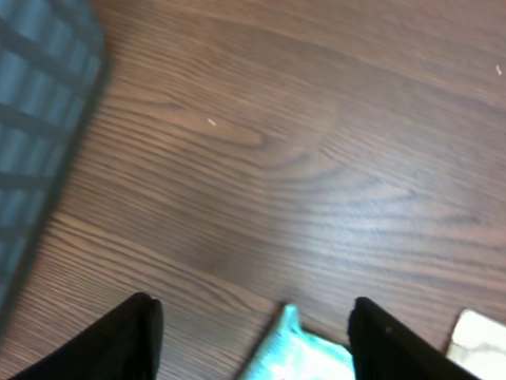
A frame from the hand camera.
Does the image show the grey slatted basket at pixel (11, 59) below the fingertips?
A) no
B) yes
A
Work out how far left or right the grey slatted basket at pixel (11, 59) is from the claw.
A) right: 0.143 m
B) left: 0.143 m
B
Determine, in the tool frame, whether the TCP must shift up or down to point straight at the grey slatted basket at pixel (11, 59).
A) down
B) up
B
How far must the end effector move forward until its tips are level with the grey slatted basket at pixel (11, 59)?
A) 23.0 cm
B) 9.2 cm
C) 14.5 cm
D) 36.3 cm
C
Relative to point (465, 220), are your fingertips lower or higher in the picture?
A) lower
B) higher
A
